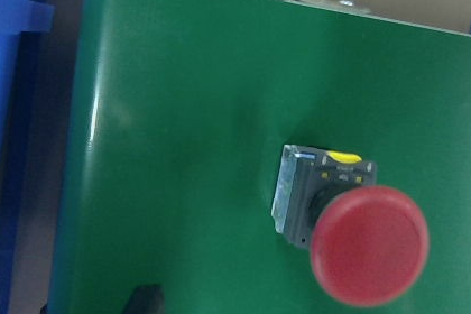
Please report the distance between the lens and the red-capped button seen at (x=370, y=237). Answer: Its depth is about 17.7 cm.
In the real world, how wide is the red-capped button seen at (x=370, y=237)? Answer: I'd estimate 4.2 cm.
